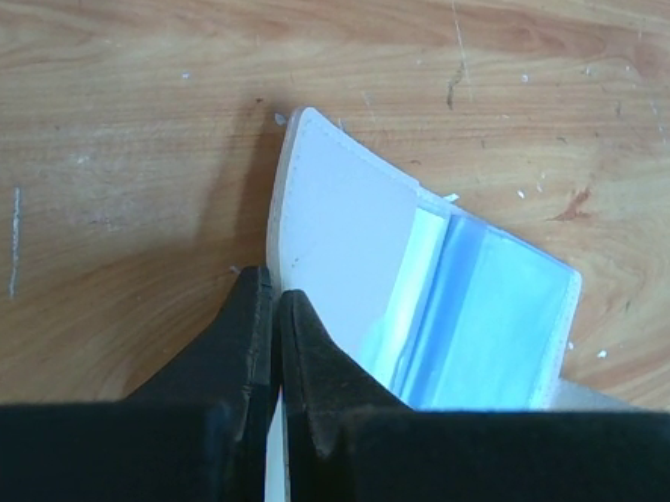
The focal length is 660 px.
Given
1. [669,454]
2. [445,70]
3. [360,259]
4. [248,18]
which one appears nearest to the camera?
[669,454]

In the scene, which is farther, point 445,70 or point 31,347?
point 445,70

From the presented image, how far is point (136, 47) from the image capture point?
0.457ft

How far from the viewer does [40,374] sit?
0.450 feet

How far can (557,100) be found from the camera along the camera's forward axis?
0.242 m

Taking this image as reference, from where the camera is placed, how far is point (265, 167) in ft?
0.544

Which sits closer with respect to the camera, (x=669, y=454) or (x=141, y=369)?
(x=669, y=454)

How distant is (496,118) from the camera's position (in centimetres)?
22.2

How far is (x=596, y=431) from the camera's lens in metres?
0.036

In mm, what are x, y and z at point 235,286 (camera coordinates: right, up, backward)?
(-24, -8, -151)

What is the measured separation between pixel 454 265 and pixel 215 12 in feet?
0.342

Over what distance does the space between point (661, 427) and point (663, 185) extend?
0.300 meters

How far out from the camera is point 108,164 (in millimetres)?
139

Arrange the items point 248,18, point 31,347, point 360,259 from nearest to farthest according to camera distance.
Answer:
point 31,347, point 248,18, point 360,259

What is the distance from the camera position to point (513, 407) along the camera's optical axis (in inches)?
8.92

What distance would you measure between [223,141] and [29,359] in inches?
2.60

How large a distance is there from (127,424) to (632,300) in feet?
0.993

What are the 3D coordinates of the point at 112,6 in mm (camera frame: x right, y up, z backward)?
(-48, 53, -134)

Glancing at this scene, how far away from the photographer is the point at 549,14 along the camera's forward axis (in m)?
0.232

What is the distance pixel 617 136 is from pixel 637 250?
0.055 meters

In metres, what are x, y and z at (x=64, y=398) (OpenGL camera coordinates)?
(-0.060, -0.033, -0.141)

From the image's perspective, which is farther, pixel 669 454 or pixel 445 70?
pixel 445 70

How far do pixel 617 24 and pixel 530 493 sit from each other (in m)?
0.270
